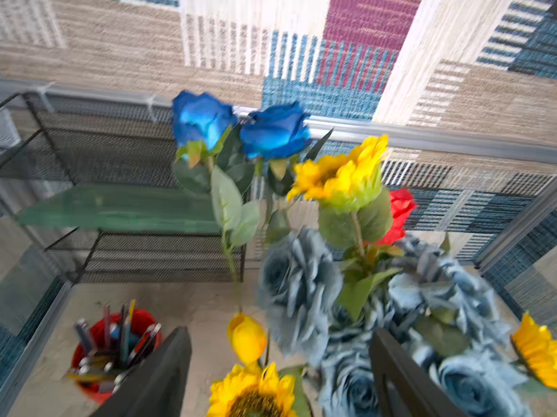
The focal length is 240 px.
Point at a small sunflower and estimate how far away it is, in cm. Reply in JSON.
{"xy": [341, 180], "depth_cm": 16.3}
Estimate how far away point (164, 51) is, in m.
0.343
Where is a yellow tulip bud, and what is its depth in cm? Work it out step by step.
Position in the image: (247, 336)
Edges: (229, 323), (262, 354)
Span in the image = √((262 - 229)² + (354 - 323)²) = 45 px
Physical span ≈ 4.3 cm
Distance = focal length · physical span / span in the image = 240 · 4.3 / 45 = 22.9 cm
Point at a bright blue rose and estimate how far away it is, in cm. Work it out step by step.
Position in the image: (275, 137)
Edges: (241, 139), (306, 126)
Span in the image = √((306 - 241)² + (139 - 126)²) = 66 px
Physical span ≈ 6.2 cm
Distance = focal length · physical span / span in the image = 240 · 6.2 / 66 = 22.5 cm
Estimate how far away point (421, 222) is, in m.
0.673
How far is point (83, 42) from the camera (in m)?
0.327
